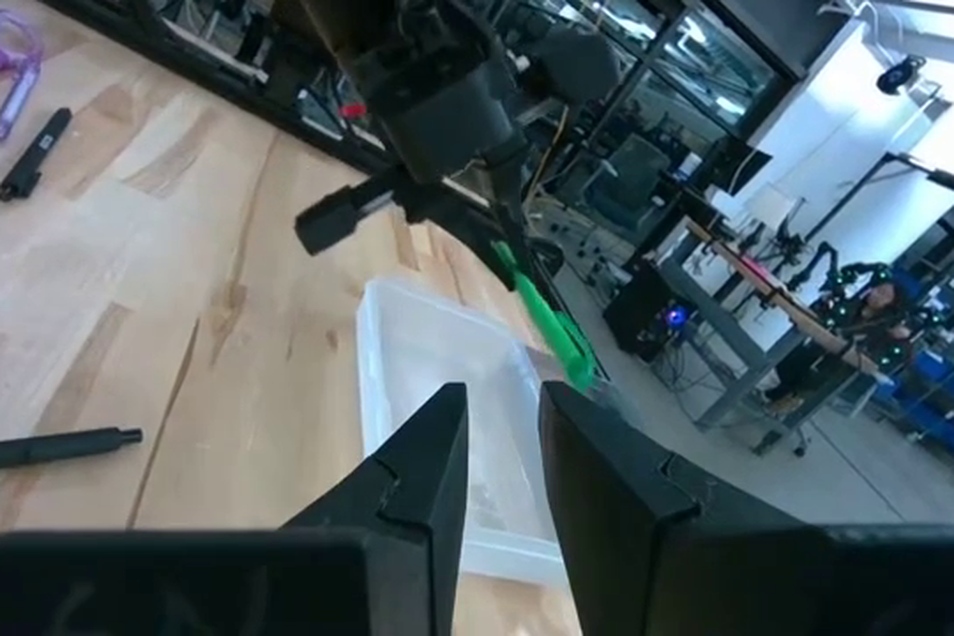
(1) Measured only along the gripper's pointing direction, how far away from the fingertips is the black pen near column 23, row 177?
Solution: 235 millimeters
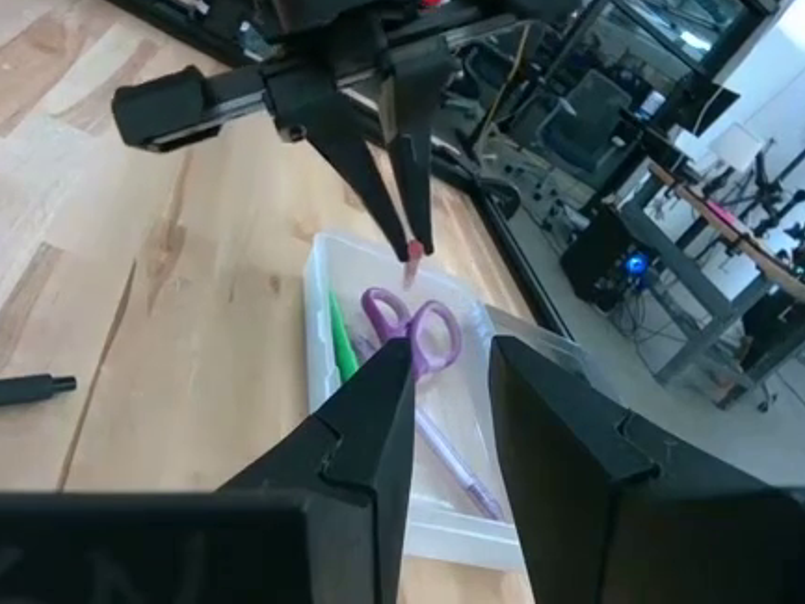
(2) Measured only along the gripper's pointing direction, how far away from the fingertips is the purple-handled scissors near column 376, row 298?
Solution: 286 millimeters
